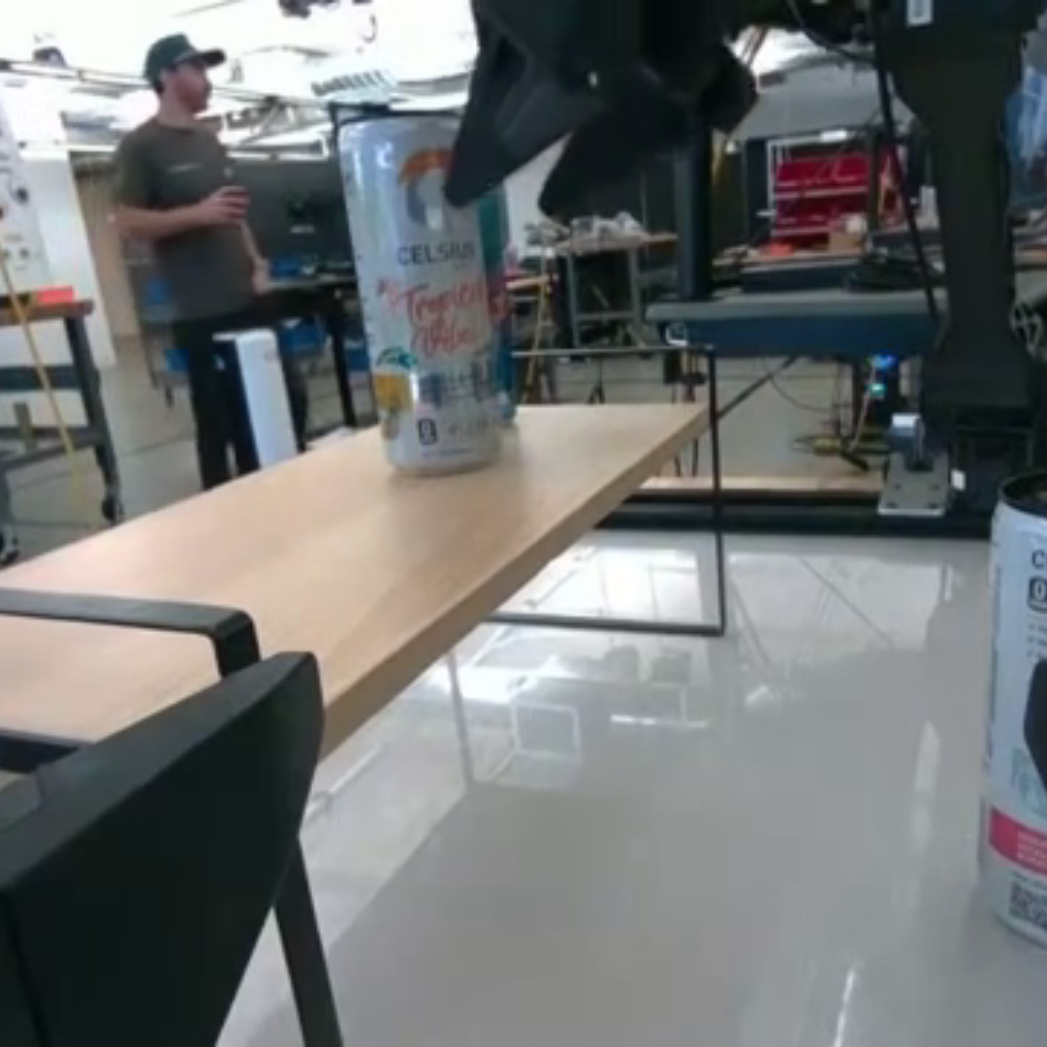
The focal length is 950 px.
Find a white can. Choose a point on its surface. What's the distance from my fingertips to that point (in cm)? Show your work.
Where the fingertips would meet: pixel (680, 695), depth ≈ 11.0 cm
White can: pixel (414, 234), depth ≈ 42.3 cm
Forward = object depth - fingertip depth = 42.3 - 11.0 = 31.3 cm
Right of the fingertips ≈ -9.0 cm
Down from the fingertips ≈ -15.2 cm
Straight-line distance = √(forward² + right² + down²) = √(31.3² + (-9.0)² + (-15.2)²) = 35.9 cm
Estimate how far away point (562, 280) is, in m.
4.008
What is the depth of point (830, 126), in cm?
379.0
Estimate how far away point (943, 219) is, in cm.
59.6
